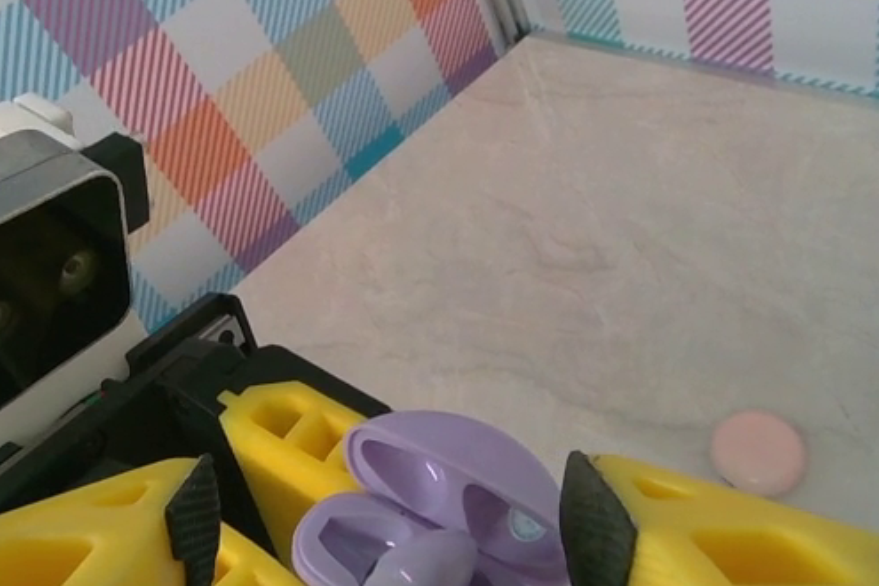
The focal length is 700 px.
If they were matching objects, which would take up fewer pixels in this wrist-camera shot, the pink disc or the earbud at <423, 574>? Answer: The pink disc
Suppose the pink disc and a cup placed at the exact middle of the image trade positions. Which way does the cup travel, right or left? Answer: Right
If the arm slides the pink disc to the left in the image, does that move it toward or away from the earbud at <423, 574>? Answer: Toward
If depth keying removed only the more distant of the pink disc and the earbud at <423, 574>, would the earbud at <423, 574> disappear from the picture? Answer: No
